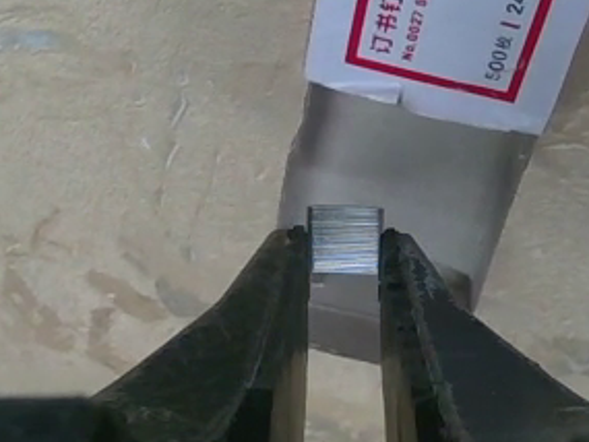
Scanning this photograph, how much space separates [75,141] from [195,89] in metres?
0.030

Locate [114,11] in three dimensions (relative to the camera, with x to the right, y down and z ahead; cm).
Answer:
(-3.1, -3.6, 15.4)

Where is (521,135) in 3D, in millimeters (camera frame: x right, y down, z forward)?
(36, -14, 140)

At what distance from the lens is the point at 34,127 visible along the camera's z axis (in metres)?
0.177

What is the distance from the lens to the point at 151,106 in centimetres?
16.6

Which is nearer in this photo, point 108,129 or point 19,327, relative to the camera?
point 108,129

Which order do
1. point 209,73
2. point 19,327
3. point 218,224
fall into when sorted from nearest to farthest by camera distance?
point 209,73 → point 218,224 → point 19,327

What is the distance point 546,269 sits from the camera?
17.0cm

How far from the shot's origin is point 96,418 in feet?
0.126

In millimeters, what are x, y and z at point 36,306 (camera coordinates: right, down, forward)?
(-59, 19, 213)

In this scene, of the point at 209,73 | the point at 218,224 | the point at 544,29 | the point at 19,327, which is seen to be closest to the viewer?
the point at 544,29

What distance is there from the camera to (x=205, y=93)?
161 mm

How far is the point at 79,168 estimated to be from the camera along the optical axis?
181 millimetres

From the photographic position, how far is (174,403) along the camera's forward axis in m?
0.081

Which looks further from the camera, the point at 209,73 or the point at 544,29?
the point at 209,73

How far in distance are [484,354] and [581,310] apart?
0.293ft

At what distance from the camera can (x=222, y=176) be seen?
0.570 ft

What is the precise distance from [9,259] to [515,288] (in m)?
0.110

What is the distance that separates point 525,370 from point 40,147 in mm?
119

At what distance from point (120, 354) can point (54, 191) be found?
49 millimetres

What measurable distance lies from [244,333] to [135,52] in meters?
0.076

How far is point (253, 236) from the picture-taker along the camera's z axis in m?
0.182
